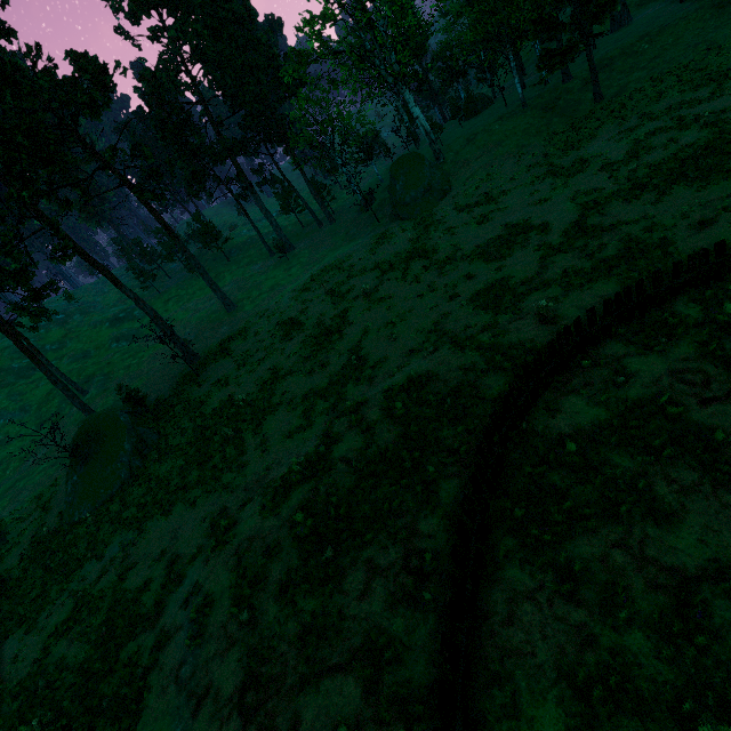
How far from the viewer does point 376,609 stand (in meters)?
7.56

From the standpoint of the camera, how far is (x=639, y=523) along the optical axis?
24.7 feet

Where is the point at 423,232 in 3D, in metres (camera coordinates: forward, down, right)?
(30.44, -11.08, 4.80)

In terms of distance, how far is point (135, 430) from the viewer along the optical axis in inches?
974

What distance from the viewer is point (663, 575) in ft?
22.6

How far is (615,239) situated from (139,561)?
24752 millimetres

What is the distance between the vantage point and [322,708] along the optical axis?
6461 millimetres

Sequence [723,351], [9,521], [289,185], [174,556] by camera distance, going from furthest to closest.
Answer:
[289,185] > [9,521] > [174,556] > [723,351]

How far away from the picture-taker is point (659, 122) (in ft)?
73.9

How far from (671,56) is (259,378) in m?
38.1

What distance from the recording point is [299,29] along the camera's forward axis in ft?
105

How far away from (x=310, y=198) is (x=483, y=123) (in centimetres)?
4344

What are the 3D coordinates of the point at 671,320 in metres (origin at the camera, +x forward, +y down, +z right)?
(10.77, -1.33, 9.01)

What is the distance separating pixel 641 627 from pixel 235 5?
57.9 meters

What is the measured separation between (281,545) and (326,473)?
2.33 metres

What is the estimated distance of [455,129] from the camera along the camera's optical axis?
162ft

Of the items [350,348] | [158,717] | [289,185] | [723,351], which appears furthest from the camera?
[289,185]

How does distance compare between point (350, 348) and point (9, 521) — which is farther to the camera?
point (9, 521)

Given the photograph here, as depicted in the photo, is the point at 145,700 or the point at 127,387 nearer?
the point at 145,700

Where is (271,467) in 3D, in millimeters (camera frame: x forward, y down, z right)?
(15477, 4329, -3990)

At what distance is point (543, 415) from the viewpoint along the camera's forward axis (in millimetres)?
9945

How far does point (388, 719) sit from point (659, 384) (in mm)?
9909

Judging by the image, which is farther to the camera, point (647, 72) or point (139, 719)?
point (647, 72)
